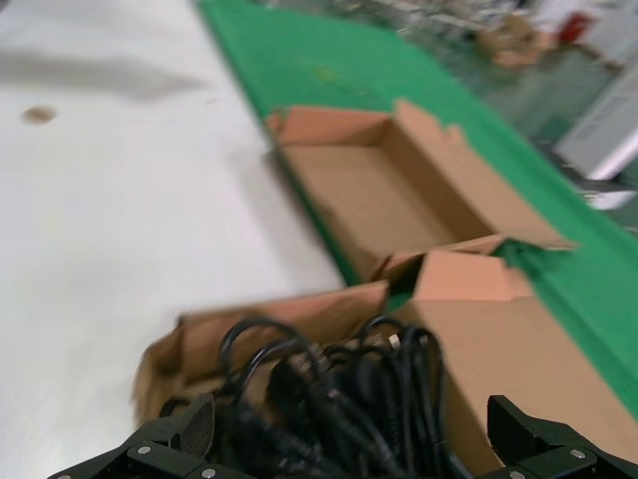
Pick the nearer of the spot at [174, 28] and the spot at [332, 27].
the spot at [174, 28]
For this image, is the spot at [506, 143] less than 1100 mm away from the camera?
yes
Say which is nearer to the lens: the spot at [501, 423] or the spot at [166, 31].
the spot at [501, 423]
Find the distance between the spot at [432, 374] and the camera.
304 mm
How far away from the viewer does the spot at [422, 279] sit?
364 mm
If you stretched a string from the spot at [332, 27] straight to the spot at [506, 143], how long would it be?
473 mm
